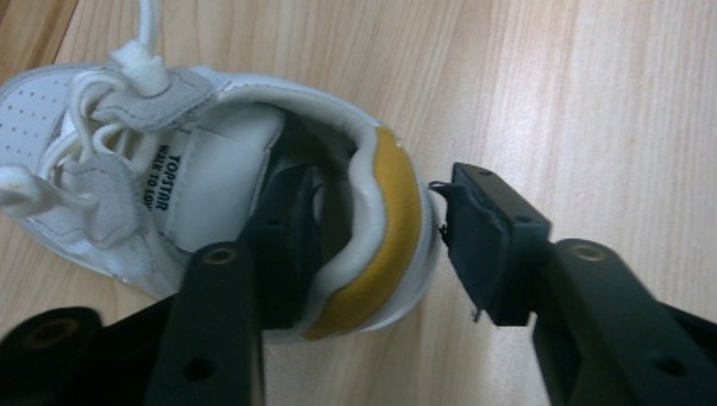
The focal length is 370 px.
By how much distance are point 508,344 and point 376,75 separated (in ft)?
0.376

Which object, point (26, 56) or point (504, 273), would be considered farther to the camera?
point (26, 56)

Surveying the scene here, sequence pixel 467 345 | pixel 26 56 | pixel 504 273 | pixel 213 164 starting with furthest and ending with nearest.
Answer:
pixel 26 56 > pixel 467 345 > pixel 213 164 > pixel 504 273

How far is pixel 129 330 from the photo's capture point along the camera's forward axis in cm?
6.5

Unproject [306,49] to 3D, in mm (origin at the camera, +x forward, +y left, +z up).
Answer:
(154, 22, 64)

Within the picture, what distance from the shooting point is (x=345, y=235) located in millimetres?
128

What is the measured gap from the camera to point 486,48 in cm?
14.7

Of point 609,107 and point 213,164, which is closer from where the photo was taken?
point 213,164

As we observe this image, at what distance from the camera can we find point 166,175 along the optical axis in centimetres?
11.1

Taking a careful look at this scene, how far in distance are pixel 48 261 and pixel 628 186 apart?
0.758 ft

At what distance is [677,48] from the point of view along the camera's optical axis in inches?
5.56

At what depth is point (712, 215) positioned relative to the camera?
0.132 meters

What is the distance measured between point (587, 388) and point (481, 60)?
4.96 inches

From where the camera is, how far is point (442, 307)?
0.135 metres

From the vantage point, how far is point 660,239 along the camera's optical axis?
0.132m

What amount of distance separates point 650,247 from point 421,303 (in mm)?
85

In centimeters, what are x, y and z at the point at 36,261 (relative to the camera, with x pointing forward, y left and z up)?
(15.1, 13.4, -2.4)

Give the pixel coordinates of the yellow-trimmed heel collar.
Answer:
[398,229]
